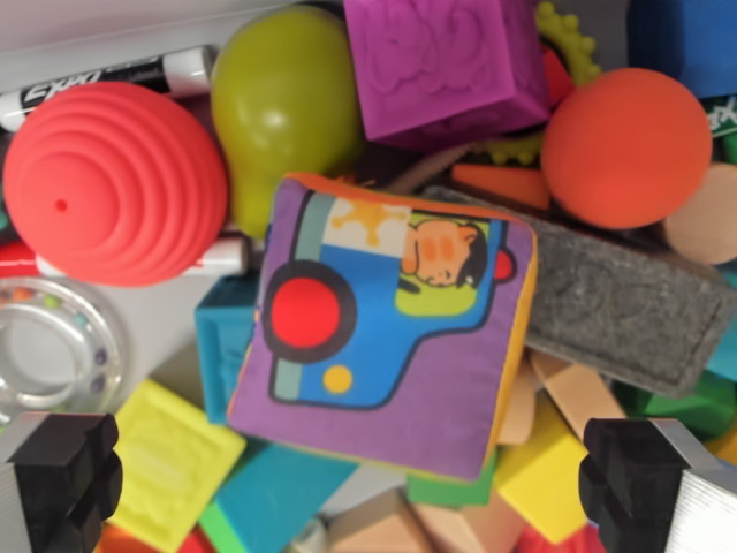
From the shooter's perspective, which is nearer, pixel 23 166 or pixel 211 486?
pixel 23 166

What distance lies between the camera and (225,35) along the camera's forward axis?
0.781 ft

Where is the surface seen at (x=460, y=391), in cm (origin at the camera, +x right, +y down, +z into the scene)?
(2.3, 2.6, 17.1)

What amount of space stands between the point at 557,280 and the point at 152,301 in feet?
0.590

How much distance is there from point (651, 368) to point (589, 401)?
4.0 cm

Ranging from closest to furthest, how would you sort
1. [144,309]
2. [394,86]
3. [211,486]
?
1. [394,86]
2. [211,486]
3. [144,309]

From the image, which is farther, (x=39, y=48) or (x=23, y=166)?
(x=39, y=48)

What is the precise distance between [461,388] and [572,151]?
96mm

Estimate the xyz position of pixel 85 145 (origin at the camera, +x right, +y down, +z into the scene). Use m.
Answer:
(-0.090, -0.046, 0.208)

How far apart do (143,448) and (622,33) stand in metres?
0.253

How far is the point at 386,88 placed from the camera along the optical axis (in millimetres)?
205

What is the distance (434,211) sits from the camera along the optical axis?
0.164m

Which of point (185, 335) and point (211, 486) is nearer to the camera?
point (211, 486)

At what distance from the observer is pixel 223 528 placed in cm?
29.2

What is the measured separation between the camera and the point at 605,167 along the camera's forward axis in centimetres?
21.2

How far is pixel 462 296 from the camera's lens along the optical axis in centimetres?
16.4

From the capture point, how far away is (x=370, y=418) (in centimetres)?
17.1

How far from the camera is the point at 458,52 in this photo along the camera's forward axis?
0.193 meters

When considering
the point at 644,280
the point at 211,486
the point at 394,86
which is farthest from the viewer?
the point at 211,486

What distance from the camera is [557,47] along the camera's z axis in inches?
9.74

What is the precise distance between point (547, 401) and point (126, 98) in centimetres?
22.3

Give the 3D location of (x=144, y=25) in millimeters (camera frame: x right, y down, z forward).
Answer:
(-81, -95, 234)

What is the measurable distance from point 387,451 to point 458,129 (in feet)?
0.370
